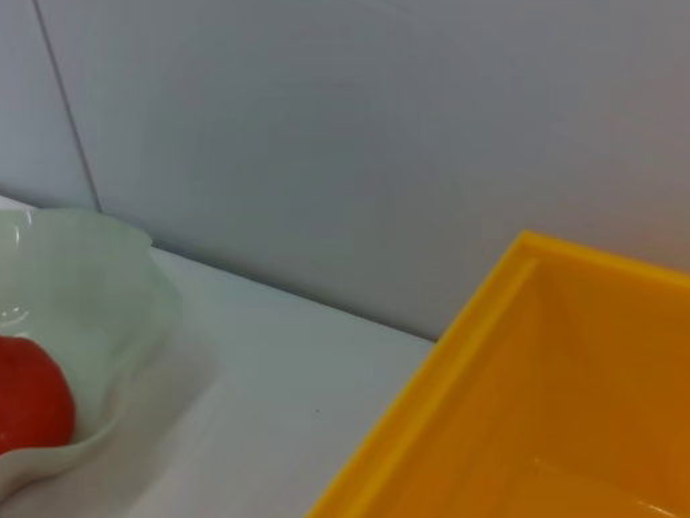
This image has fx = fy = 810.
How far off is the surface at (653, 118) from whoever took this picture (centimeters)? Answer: about 33.2 centimeters
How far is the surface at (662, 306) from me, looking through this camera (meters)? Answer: about 0.298 meters
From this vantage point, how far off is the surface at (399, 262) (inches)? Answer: about 17.8 inches
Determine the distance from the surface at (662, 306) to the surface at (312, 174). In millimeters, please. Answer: about 212 millimeters
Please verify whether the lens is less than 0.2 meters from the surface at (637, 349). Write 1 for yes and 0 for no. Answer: 0
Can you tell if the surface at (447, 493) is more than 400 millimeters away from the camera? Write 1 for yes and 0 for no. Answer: 0
